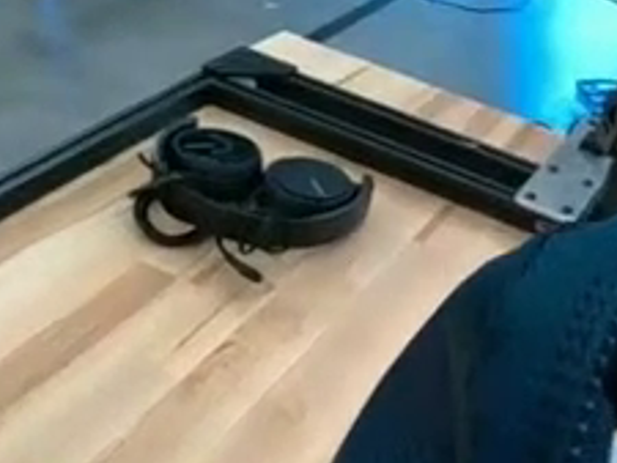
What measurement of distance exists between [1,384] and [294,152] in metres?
0.33

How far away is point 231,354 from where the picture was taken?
533mm

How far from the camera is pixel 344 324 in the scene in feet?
1.86

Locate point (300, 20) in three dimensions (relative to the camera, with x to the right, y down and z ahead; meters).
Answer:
(-0.021, -0.790, 3.512)

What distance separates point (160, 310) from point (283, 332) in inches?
3.03

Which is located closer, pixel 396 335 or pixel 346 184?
pixel 396 335

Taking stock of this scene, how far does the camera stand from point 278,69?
82.3 cm

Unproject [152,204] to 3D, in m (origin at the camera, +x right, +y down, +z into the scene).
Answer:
(-0.108, -0.017, 0.642)

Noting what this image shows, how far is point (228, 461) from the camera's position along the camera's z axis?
46.3 cm

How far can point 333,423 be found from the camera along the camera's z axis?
1.619 feet

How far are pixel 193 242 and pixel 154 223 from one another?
31mm

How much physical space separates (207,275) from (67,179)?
142mm

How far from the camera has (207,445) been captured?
470 mm

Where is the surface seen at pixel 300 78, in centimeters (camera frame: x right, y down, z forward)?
(-0.5, -13.5, 82.0)

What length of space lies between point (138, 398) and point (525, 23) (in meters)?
3.49

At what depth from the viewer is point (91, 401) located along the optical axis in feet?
1.61

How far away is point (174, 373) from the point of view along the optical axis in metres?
0.52

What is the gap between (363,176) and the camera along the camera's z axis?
715mm

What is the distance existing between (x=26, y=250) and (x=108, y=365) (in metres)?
0.12
